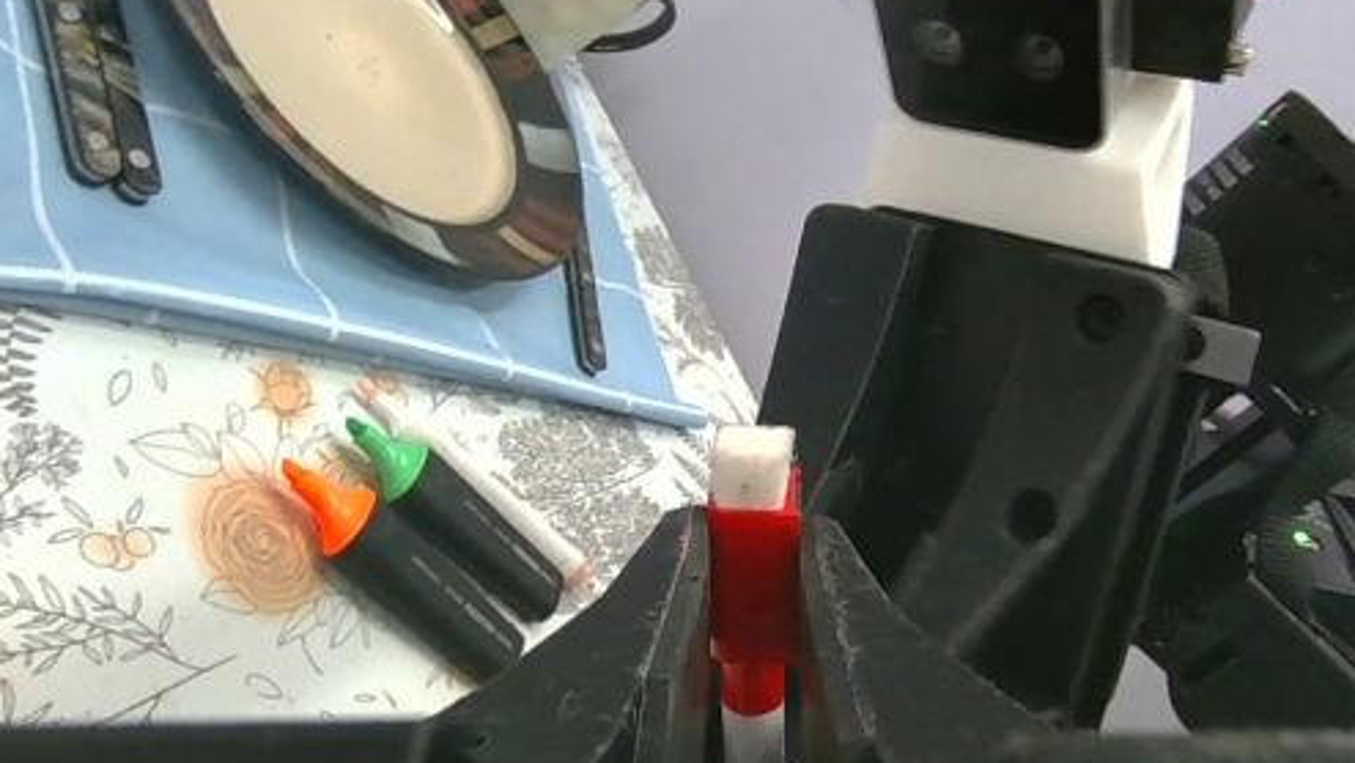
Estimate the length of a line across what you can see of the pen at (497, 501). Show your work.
Physical size ≈ 11.3 cm
Edges: (359, 380), (588, 581)
Size in the image = √((588 − 359)² + (581 − 380)²) = 305 px
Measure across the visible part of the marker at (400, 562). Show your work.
Physical size ≈ 2.4 cm
Edges: (370, 598), (422, 537)
Size in the image = √((422 − 370)² + (598 − 537)²) = 80 px
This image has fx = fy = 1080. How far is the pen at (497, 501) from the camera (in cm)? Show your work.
Distance = focal length × physical size / size in the image = 1080 × 11.3 / 305 = 40.0 cm
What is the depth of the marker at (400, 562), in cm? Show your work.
Distance = focal length × physical size / size in the image = 1080 × 2.4 / 80 = 32.4 cm
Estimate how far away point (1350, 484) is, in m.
0.296
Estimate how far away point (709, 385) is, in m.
0.604
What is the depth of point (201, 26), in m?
0.347
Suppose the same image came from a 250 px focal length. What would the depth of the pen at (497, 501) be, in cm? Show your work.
Distance = focal length × physical size / size in the image = 250 × 11.3 / 305 = 9.3 cm
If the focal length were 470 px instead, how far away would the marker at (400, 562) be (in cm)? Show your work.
Distance = focal length × physical size / size in the image = 470 × 2.4 / 80 = 14.1 cm
